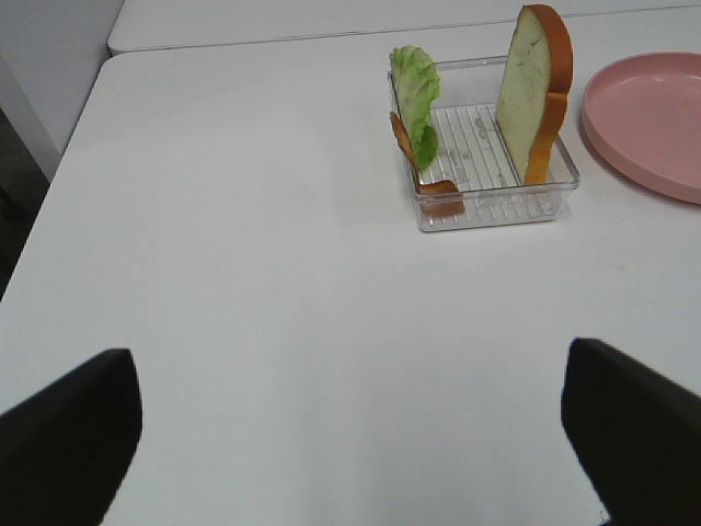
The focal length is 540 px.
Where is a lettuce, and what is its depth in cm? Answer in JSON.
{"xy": [417, 81], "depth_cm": 48.1}
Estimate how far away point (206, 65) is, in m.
0.656
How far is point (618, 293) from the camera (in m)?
0.420
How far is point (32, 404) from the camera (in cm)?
9.2
